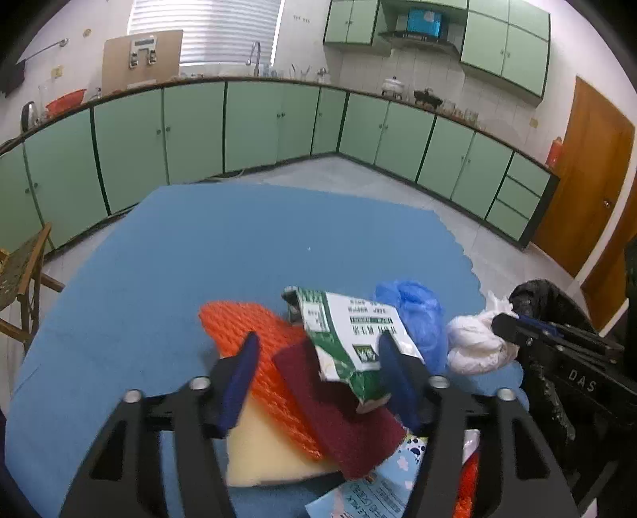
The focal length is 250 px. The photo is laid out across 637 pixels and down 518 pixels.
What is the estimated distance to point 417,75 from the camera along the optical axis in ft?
5.893

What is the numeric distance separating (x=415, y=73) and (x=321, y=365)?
9.548 feet

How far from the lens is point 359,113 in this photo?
6.632ft

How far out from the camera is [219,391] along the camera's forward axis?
0.070m

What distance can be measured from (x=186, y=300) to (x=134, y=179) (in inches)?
55.30

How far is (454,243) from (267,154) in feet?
5.822

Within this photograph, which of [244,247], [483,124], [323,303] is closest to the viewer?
[323,303]

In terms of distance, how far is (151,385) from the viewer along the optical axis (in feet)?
0.471

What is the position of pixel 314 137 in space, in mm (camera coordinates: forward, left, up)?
(2035, 35, 1247)

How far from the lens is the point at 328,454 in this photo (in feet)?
0.324

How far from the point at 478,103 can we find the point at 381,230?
2.479 metres

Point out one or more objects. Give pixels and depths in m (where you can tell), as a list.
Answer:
- torn green-and-white packet (350, 339): 0.126 m
- orange net (273, 377)

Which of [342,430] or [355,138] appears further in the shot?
[355,138]

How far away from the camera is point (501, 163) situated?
1.395 metres

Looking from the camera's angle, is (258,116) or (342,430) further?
(258,116)

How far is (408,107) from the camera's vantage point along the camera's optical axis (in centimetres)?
169.2

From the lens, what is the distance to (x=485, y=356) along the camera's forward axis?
0.444 ft

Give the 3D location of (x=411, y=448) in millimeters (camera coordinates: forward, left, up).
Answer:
(112, -57, -108)
